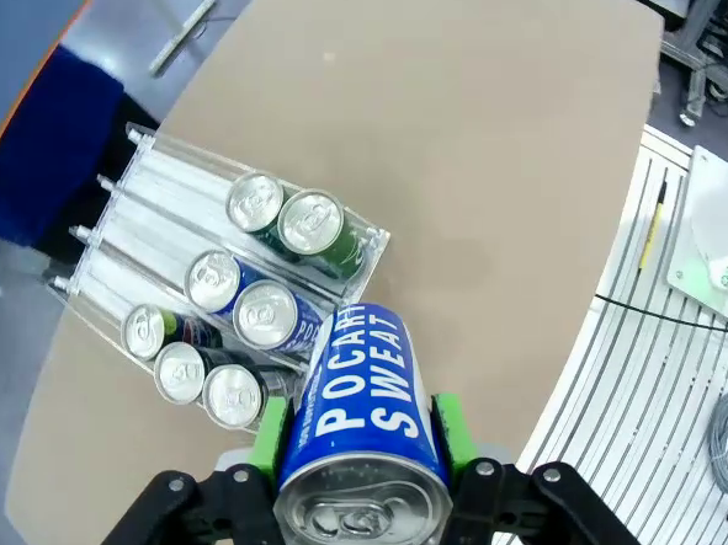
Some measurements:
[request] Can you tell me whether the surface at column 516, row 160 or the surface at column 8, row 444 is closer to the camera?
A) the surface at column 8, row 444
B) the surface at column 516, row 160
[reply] B
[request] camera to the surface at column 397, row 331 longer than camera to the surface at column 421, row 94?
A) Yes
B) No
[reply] B
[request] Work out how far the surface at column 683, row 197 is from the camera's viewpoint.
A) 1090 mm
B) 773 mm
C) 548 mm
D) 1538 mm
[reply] C
